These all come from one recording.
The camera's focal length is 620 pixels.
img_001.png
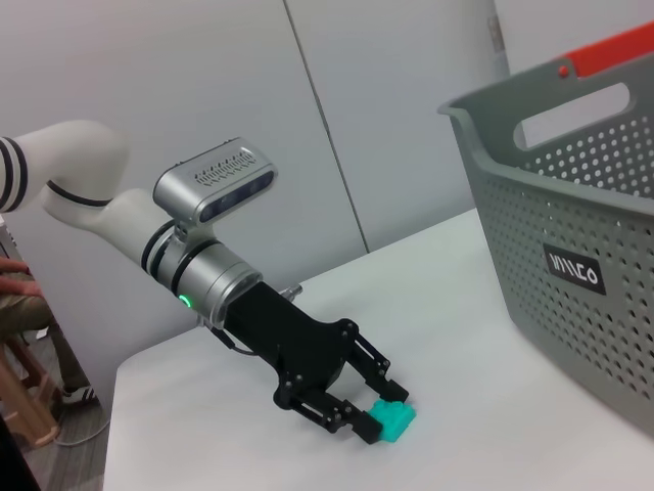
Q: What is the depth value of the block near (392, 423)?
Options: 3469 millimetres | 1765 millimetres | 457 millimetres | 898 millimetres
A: 457 millimetres
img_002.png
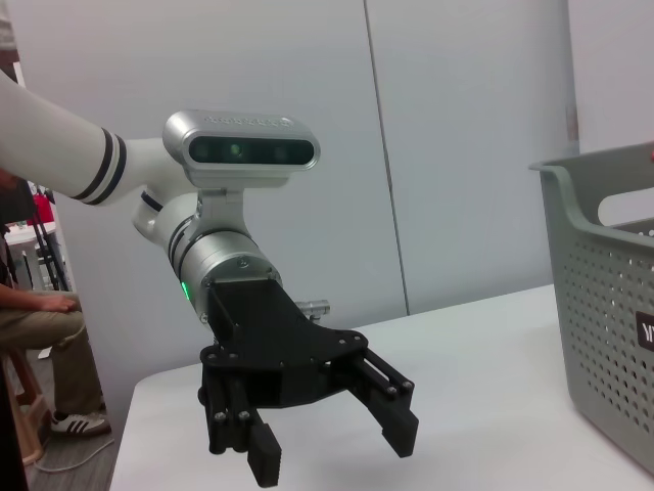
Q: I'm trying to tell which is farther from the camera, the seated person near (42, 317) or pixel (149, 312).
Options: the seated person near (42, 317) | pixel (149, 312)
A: the seated person near (42, 317)
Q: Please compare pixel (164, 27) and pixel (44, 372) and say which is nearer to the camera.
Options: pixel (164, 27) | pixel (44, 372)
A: pixel (164, 27)
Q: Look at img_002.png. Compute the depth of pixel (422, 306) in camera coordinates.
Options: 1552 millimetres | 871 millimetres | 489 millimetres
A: 871 millimetres
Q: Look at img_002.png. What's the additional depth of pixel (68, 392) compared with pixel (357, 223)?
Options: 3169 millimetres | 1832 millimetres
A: 1832 millimetres
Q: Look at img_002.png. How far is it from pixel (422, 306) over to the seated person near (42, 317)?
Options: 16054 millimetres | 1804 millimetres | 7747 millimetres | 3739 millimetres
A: 1804 millimetres
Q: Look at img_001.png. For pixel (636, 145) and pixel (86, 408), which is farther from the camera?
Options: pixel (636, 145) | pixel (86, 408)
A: pixel (86, 408)
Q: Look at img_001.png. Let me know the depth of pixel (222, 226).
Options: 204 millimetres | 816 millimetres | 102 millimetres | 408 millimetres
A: 816 millimetres
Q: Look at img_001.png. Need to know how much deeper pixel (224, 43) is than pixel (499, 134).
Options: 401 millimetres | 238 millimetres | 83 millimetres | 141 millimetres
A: 238 millimetres
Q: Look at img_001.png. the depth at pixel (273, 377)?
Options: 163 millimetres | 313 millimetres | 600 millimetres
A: 600 millimetres
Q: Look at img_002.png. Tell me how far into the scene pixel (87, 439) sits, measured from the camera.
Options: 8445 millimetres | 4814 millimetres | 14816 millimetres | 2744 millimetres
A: 2744 millimetres
